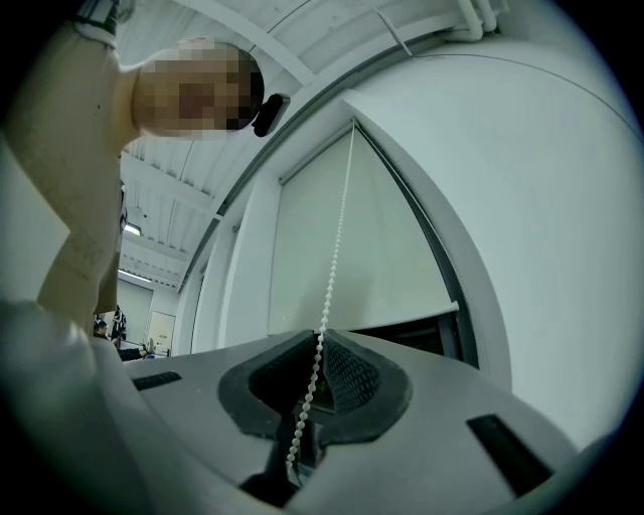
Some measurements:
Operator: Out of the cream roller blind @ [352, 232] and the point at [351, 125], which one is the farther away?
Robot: The point at [351, 125]
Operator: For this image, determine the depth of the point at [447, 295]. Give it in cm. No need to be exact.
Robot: Approx. 32 centimetres
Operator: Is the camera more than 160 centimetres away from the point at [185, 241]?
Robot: Yep
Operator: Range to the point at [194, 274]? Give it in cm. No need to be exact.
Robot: Approx. 261 centimetres
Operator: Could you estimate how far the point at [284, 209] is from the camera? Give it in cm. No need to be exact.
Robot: Approx. 106 centimetres
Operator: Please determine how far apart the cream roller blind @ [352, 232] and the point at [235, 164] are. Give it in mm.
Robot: Approx. 1320 millimetres
